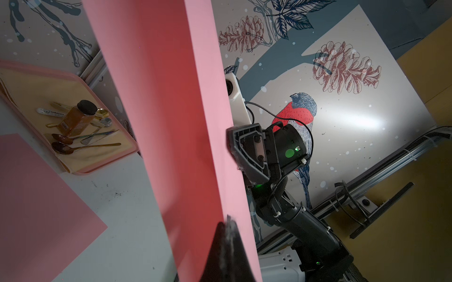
Image-space vertical direction needed to move the jar onto the paper at <50, 225>: up or down? Answer: Down.
left or right: which way must the paper at <50, 225> shift to be centred horizontally in the frame? Answer: Right.
